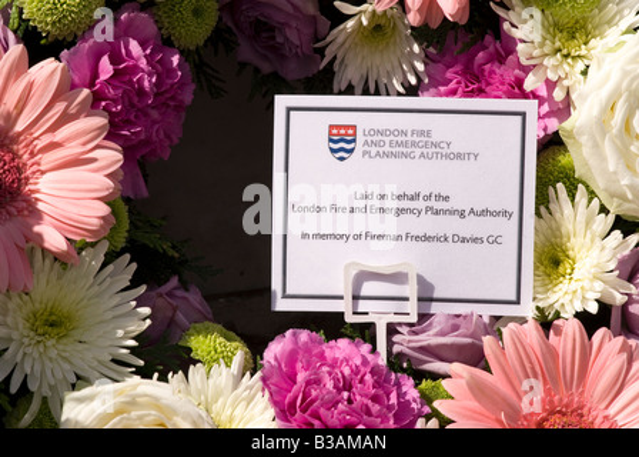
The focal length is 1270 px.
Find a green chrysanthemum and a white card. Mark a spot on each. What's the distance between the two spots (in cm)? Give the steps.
Green chrysanthemum: pixel (216, 344), depth: about 55.0 cm
White card: pixel (404, 202), depth: about 54.5 cm
Difference in the image plane: about 10.2 cm
Depth difference = 55.0 - 54.5 = 0.5 cm
Distance = sqrt(difference in the image plane^2 + depth difference^2) = sqrt(10.2^2 + 0.5^2) = 10.2 cm
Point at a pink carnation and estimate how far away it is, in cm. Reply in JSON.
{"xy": [335, 384], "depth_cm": 50.5}
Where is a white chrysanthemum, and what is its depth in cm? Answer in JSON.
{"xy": [227, 394], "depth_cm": 50.9}
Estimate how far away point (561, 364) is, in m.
0.513
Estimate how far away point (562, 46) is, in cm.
55.7
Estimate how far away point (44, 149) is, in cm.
51.9
